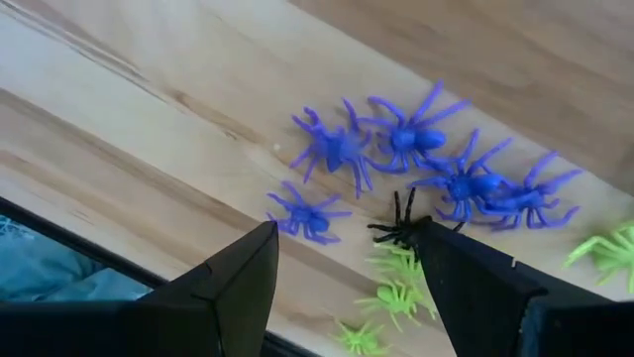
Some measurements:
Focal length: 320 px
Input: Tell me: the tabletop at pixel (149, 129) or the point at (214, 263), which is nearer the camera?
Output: The point at (214, 263)
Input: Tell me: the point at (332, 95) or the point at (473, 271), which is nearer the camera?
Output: The point at (473, 271)
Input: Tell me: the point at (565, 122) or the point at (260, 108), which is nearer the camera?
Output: The point at (565, 122)
